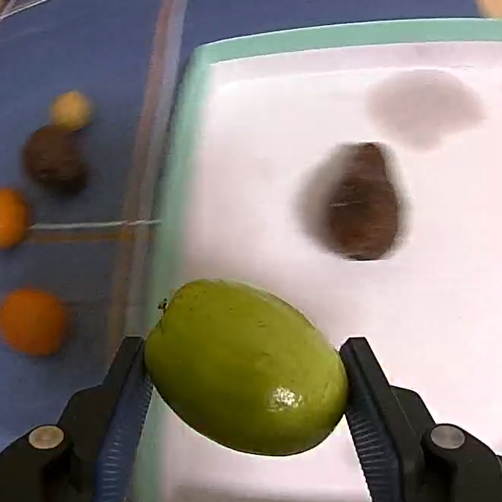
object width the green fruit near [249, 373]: 47 mm
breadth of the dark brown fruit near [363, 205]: 28 mm
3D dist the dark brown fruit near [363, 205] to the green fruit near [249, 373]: 96 mm
